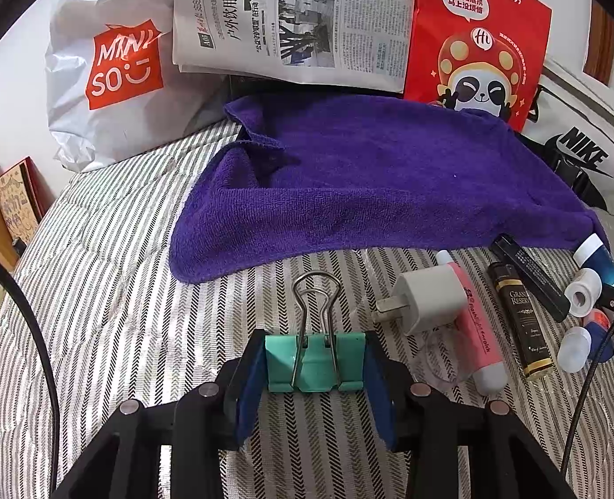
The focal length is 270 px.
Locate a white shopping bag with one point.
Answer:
(107, 81)

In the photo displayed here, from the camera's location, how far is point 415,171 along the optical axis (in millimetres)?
221

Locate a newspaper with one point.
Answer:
(293, 23)

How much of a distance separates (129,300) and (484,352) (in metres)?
0.198

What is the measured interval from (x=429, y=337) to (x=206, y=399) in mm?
108

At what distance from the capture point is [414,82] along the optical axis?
10.88 inches

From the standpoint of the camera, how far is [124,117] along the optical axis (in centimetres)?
21.1

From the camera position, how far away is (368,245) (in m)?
0.161

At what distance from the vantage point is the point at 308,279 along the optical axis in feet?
0.486

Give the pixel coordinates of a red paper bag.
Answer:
(479, 41)

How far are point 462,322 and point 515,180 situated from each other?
8.85 inches

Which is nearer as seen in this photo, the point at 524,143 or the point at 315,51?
the point at 315,51

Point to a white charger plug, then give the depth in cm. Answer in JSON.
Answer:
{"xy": [426, 301], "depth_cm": 11.0}

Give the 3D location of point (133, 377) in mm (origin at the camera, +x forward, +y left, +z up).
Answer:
(106, 88, -62)

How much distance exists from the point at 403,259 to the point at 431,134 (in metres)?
0.213

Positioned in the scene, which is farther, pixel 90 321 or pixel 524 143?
pixel 524 143

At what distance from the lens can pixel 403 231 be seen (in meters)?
0.152

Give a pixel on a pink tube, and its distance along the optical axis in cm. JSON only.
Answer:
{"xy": [475, 325], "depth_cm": 11.5}

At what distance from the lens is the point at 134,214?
0.190m

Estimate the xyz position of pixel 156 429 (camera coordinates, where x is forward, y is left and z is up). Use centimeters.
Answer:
(5.9, 4.6, -5.2)

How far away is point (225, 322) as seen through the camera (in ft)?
0.425

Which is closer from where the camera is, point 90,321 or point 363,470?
point 363,470

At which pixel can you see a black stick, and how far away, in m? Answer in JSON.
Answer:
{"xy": [533, 276], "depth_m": 0.137}
